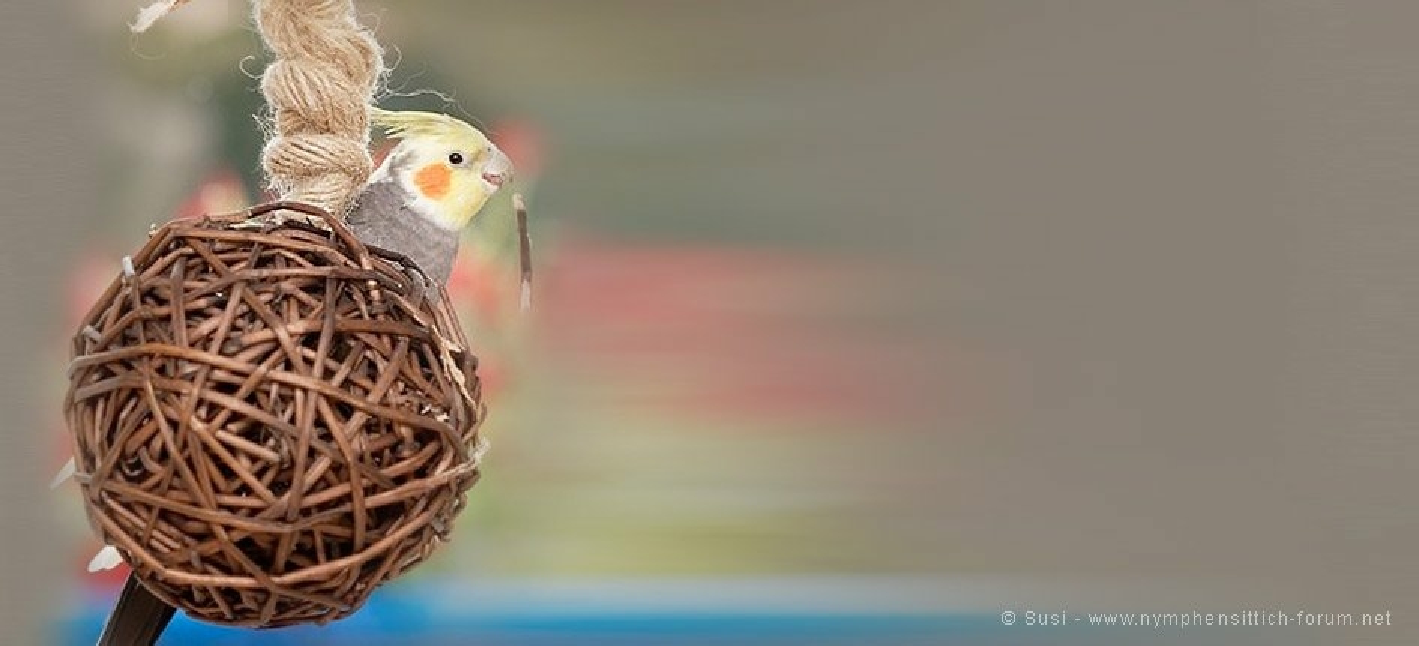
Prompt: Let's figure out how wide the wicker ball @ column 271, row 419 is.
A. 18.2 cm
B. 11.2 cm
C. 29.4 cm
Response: B

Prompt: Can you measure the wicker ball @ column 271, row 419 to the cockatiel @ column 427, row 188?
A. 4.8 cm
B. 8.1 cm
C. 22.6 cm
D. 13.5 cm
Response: D

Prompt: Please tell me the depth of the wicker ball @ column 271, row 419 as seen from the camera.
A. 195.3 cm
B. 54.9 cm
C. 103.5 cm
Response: B

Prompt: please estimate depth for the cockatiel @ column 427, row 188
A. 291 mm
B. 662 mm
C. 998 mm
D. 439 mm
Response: B

